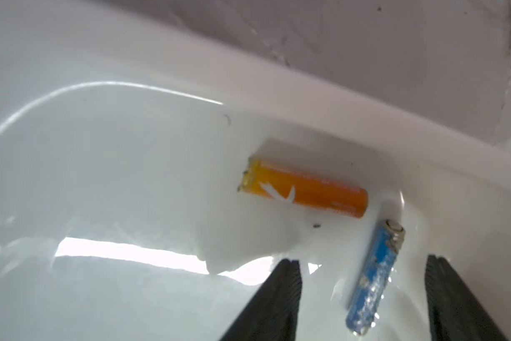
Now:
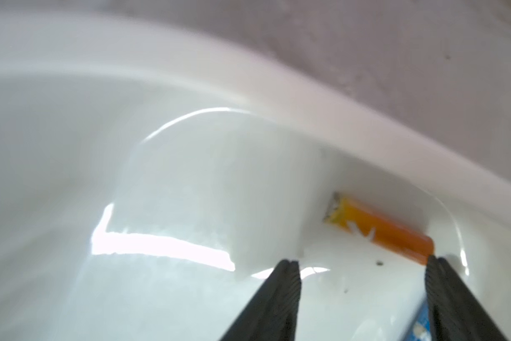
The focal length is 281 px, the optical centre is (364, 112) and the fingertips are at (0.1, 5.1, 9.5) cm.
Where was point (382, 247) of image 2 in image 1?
[307, 205]
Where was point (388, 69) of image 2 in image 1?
[316, 27]
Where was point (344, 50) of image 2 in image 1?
[262, 10]
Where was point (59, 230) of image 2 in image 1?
out of view
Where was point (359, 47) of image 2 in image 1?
[279, 5]
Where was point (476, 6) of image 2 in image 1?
out of view
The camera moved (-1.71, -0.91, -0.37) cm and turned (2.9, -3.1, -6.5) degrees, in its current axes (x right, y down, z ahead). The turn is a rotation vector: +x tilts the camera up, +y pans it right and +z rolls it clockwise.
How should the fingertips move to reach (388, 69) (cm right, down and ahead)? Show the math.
Same point in image 1: (316, 27)
Lens distortion: small
With the camera's turn undone = (316, 27) rotated by (-2.9, 3.1, 6.5) degrees = (341, 39)
Disparity in x = 341 - 388 = -47 px
Pixels from centre = 341 - 364 = -23 px
Depth = (focal length * move right - pixels from centre * move ahead) / disparity = (281 * (-1.71) - (-23) * (-0.37)) / (-47) = (-480.51 - 8.51) / (-47) = -489.02 / (-47) = 10.4 cm
Right of the camera = (x - centre x) * depth / focal length = (388 - 364) * 10.4 / 281 = 0.9 cm
Down from the camera = (y - centre y) * depth / focal length = (69 - 112) * 10.4 / 281 = -1.6 cm
From the fingertips = (right, down, depth) - fingertips = (0.9, -1.6, 10.4) - (0.1, 5.1, 9.5) = (0.8, -6.7, 0.9) cm
Between the fingers? no
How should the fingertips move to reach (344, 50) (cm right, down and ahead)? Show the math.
Same point in image 1: (262, 10)
Lens distortion: small
With the camera's turn undone = (262, 10) rotated by (-2.9, 3.1, 6.5) degrees = (291, 18)
Disparity in x = 291 - 344 = -53 px
Pixels from centre = 291 - 364 = -73 px
Depth = (focal length * move right - pixels from centre * move ahead) / disparity = (281 * (-1.71) - (-73) * (-0.37)) / (-53) = (-480.51 - 27.01) / (-53) = -507.52 / (-53) = 9.6 cm
Right of the camera = (x - centre x) * depth / focal length = (344 - 364) * 9.6 / 281 = -0.7 cm
Down from the camera = (y - centre y) * depth / focal length = (50 - 112) * 9.6 / 281 = -2.1 cm
From the fingertips = (right, down, depth) - fingertips = (-0.7, -2.1, 9.6) - (0.1, 5.1, 9.5) = (-0.8, -7.2, 0.1) cm
Between the fingers? no
